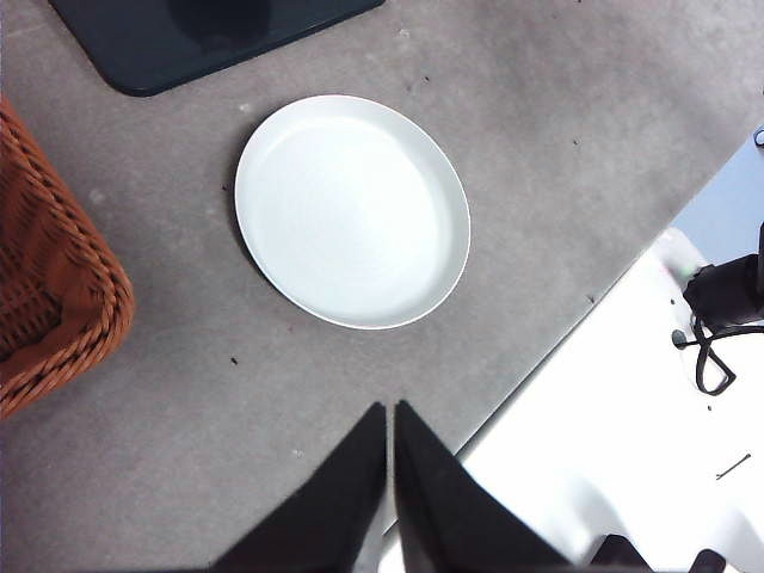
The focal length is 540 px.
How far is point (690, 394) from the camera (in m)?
0.516
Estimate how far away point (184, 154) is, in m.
0.384
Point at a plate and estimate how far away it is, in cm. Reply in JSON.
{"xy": [352, 211], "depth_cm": 42.1}
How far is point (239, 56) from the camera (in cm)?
41.6
